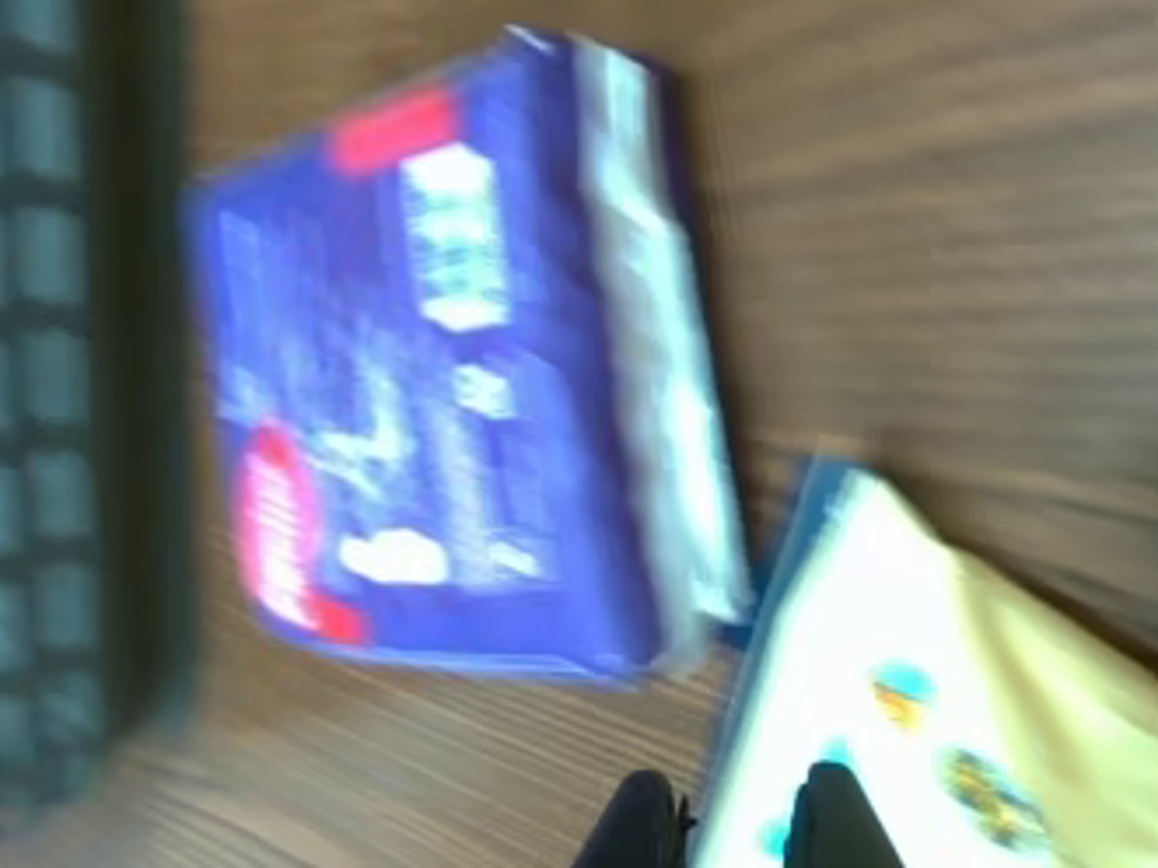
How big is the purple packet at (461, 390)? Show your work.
Physical size ~ 11.9 cm
Edge pixels: (410, 90), (510, 669)
Size in pixels = sqrt((510 - 410)**2 + (669 - 90)**2) = 588 px
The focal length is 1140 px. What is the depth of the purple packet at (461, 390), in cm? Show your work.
Depth = focal length * physical size / size in pixels = 1140 * 11.9 / 588 = 23.1 cm
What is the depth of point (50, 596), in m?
0.348
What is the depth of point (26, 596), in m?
0.340
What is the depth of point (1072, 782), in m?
0.196
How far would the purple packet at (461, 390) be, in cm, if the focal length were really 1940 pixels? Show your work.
Depth = focal length * physical size / size in pixels = 1940 * 11.9 / 588 = 39.3 cm
